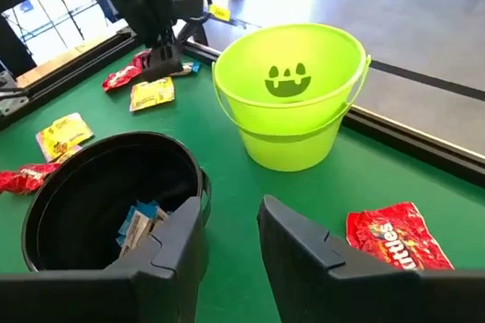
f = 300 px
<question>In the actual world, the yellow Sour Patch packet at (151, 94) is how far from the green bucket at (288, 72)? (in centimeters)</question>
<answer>My estimate is 23.4 centimeters.</answer>
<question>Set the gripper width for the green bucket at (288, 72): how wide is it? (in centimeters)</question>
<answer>Probably around 14.6 centimeters.</answer>
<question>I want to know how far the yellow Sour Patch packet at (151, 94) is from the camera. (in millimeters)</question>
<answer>It's 508 millimeters away.</answer>
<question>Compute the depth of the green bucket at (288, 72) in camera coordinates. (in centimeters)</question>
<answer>Its depth is about 38.1 centimeters.</answer>
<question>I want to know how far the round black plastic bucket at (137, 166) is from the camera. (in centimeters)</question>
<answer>I'd estimate 30.4 centimeters.</answer>
